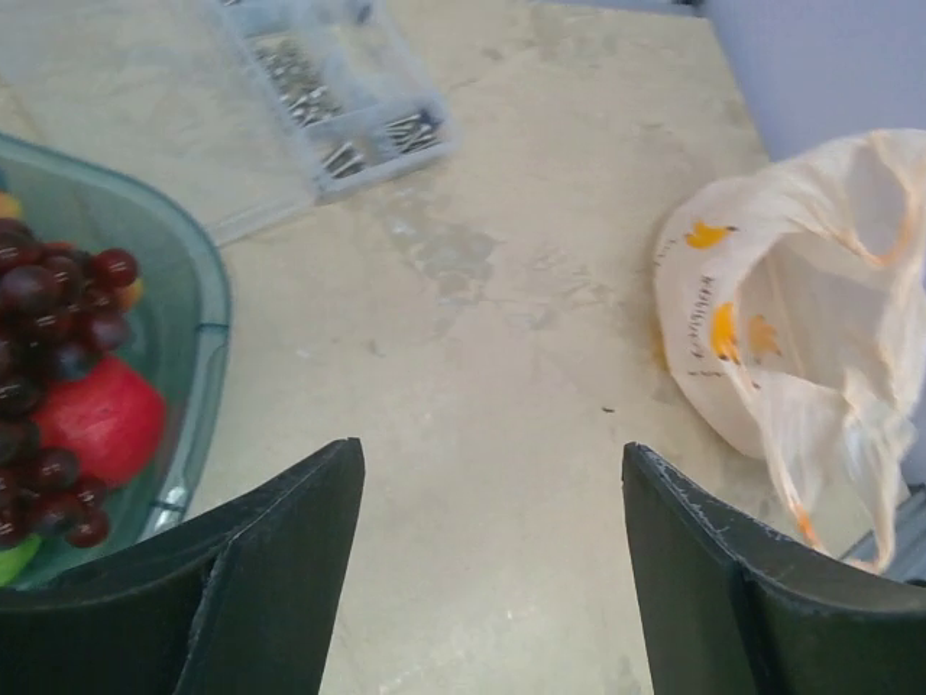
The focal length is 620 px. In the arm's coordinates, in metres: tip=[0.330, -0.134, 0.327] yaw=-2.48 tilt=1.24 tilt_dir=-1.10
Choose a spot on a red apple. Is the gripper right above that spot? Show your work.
Red apple: pixel (97, 419)
Going straight down, the gripper lands at: (269, 531)
Error right in the picture ≈ -0.103 m
Error up in the picture ≈ 0.046 m
Picture right, in the arm's axes = (cos(yaw), sin(yaw)) = (cos(-2.48), sin(-2.48)) = (-0.789, -0.614)
Picture up, in the arm's axes = (-sin(yaw), cos(yaw)) = (0.614, -0.789)
Move = error right · picture right + error up · picture up = -0.103 · (-0.789, -0.614) + 0.046 · (0.614, -0.789) = (0.110, 0.027) m
Goal = tip + move = (0.330, -0.134) + (0.110, 0.027) = (0.440, -0.107) m
Distance to move = √(0.110² + 0.027²) = 0.113 m
Lined up (within 0.02 m)? 0.113 ≥ 0.02, so no
